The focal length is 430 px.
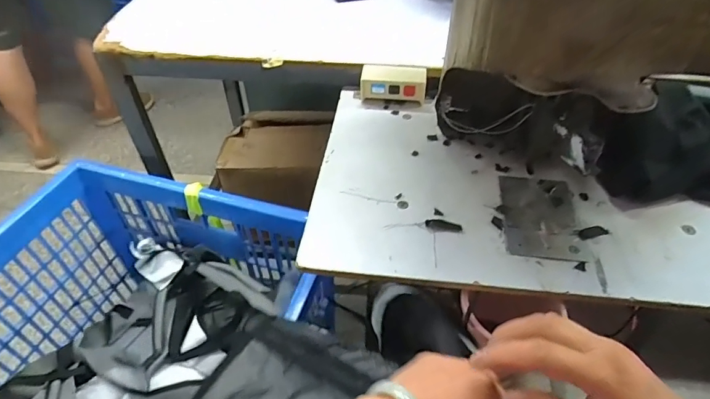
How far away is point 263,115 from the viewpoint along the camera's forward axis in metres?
1.373

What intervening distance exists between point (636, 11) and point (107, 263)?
1.156 meters

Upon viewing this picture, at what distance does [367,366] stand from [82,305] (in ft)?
2.764

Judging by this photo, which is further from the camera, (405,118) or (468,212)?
(405,118)

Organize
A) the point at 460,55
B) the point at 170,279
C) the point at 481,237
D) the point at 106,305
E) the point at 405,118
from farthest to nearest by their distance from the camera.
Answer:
the point at 106,305, the point at 170,279, the point at 405,118, the point at 481,237, the point at 460,55

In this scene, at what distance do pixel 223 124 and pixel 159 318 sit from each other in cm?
109.0

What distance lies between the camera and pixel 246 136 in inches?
49.76

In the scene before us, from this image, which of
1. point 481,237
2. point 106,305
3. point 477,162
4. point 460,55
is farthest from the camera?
point 106,305

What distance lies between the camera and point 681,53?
1.235 feet

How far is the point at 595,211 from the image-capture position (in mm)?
574

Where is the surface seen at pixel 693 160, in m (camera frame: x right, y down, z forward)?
(0.448, -0.052, 0.574)

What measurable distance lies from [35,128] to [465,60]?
5.650 ft

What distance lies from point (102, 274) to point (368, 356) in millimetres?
848

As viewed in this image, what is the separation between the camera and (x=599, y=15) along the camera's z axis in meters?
0.357

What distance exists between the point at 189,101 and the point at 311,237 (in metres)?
1.830

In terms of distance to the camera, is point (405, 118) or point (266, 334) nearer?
point (266, 334)

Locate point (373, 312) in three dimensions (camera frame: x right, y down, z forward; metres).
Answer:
(0.030, 0.181, 0.696)

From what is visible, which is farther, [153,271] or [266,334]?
[153,271]

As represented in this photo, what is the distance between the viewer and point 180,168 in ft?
5.417

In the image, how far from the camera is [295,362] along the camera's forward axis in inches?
22.56

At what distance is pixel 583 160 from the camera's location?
1.404 feet

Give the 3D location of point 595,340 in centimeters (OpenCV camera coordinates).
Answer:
(15.7, 9.2, 28.4)

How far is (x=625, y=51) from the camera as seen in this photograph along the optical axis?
0.384m
